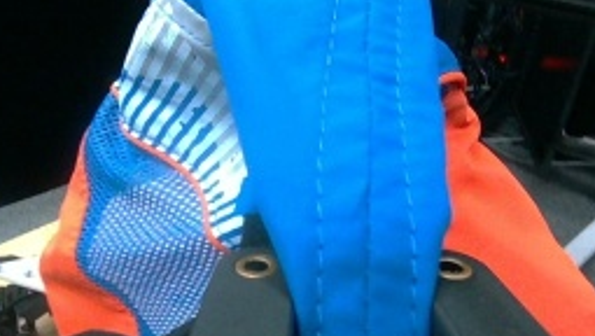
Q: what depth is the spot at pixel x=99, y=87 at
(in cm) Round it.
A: 163 cm.
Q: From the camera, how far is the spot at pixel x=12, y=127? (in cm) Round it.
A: 150 cm.
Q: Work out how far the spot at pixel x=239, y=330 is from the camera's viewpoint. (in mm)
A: 65 mm.
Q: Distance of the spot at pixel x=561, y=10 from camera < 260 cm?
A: Yep.
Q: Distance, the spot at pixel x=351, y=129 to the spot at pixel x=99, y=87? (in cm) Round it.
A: 170 cm.
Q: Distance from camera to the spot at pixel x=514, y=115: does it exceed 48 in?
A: Yep.
